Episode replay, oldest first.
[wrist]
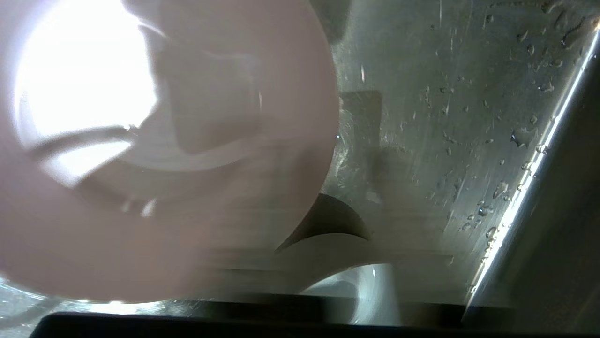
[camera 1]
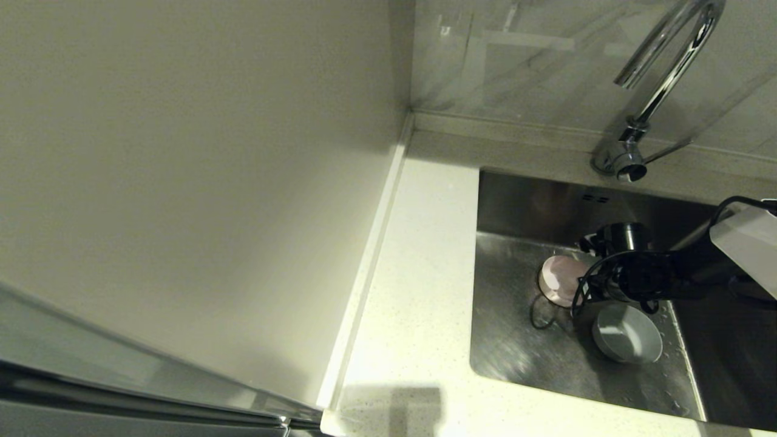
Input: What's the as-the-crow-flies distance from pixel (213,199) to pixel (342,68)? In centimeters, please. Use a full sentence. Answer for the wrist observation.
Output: A string stretched from pixel (213,199) to pixel (342,68) would measure 8.8cm.
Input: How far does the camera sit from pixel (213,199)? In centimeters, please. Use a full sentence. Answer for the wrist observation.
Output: Relative to the camera, pixel (213,199) sits at a depth of 14.3cm.
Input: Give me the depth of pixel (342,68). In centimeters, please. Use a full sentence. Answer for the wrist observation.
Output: The depth of pixel (342,68) is 14.5cm.
